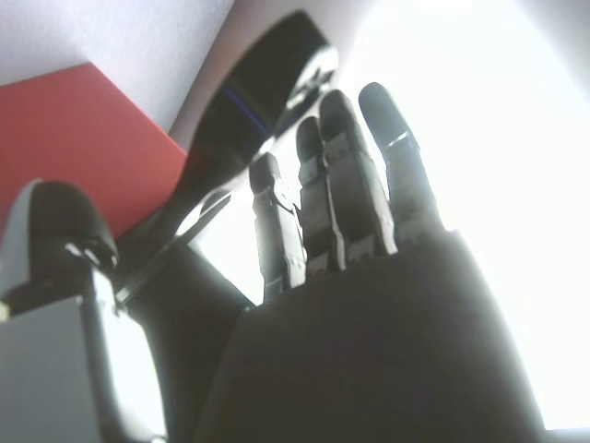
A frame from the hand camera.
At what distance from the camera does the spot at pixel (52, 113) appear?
Close to 168 mm.
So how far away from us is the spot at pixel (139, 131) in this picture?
That's 199 mm.
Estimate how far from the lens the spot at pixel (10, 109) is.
155 mm or so.
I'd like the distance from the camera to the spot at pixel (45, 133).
Roughly 160 mm.
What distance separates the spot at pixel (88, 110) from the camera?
Somewhere near 183 mm.
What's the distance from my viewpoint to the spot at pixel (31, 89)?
The depth is 169 mm.
